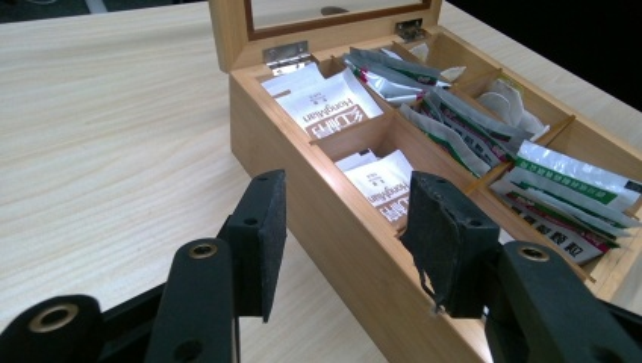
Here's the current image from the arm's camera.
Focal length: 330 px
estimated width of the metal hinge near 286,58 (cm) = 2
